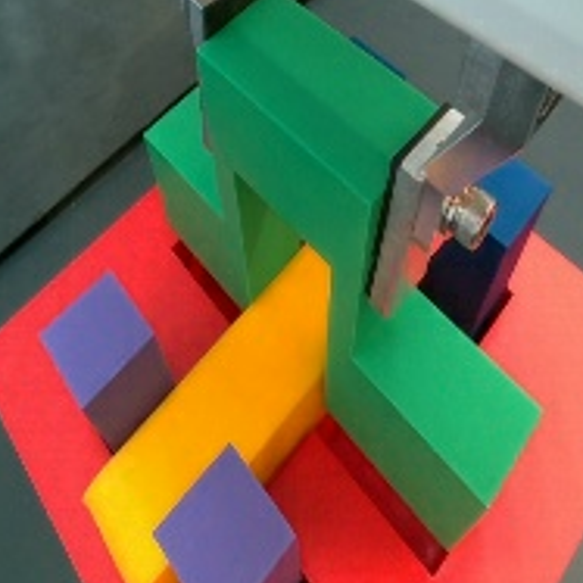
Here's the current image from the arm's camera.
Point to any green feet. (422, 419)
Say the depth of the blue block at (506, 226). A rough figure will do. 178 mm.
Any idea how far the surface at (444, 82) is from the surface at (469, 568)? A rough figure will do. 274 mm.
